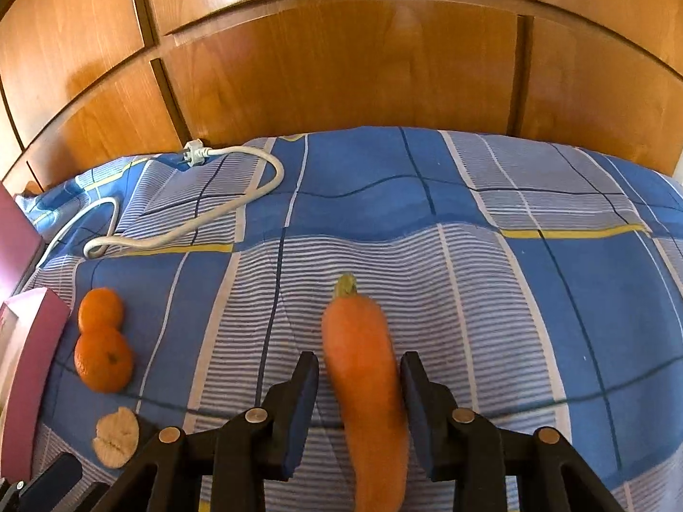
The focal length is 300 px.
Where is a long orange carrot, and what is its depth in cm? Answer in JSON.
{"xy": [365, 402], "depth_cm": 10.0}
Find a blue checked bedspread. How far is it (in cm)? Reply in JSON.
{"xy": [579, 282], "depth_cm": 14.1}
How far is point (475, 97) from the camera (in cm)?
25.2
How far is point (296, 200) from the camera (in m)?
0.203
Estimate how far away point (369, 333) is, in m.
0.111
